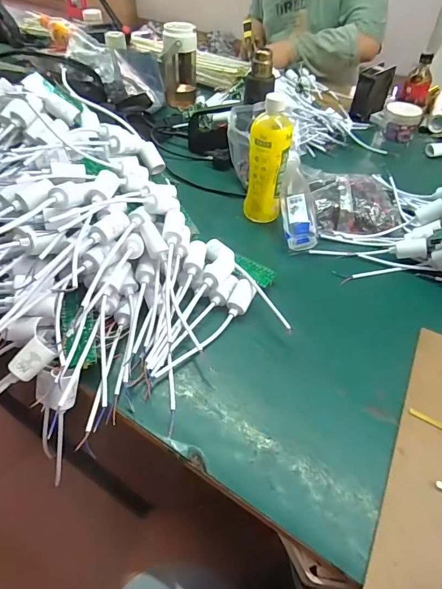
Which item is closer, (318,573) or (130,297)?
(318,573)

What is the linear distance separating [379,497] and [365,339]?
7.71 inches

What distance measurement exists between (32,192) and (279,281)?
1.158 feet

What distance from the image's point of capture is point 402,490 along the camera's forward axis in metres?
0.381

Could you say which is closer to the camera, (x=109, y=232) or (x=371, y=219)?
(x=109, y=232)

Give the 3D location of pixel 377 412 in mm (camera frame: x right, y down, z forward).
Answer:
(176, 133, 439)

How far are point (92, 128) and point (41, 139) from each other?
0.076 m

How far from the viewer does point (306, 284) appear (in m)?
0.585

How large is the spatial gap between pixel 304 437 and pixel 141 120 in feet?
2.470

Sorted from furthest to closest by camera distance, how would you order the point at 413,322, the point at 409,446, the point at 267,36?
the point at 267,36 > the point at 413,322 > the point at 409,446

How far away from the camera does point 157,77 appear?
0.942 meters

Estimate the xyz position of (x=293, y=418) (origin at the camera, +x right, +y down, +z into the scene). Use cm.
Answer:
(8.1, 13.8, 43.5)

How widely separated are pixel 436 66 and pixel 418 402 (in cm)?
188.2

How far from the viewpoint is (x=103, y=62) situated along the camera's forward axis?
3.089 feet

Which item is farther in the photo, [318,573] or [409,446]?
[409,446]

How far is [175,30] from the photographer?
88.4 cm

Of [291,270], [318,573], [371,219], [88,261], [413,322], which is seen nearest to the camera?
[318,573]

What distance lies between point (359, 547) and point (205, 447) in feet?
0.538

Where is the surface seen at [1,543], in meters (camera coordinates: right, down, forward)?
(-0.584, 0.663, 1.057)

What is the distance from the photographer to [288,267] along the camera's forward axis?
603 mm

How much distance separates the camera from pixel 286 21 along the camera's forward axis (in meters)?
1.223

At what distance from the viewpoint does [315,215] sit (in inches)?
26.01

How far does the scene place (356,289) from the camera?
577 millimetres
